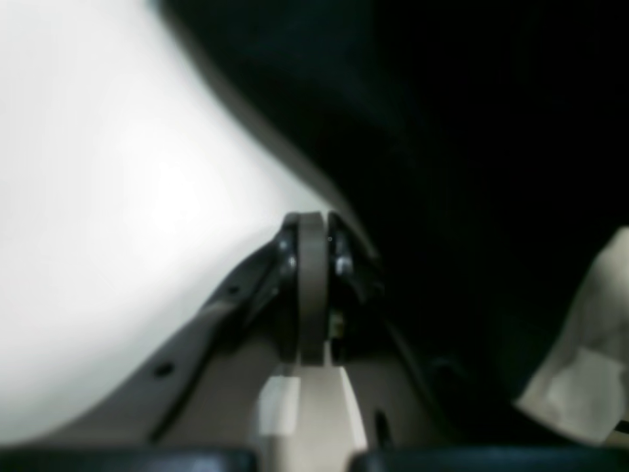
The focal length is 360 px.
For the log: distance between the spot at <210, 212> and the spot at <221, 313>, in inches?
2.2 in
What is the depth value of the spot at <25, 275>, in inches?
About 4.3 in from the camera.
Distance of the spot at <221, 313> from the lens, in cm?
Close to 7.6 cm.
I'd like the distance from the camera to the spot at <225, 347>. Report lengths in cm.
About 6.9 cm from the camera.
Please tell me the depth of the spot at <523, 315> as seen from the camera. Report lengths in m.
The spot at <523, 315> sits about 0.145 m away.
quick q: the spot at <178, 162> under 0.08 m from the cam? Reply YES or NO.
NO.
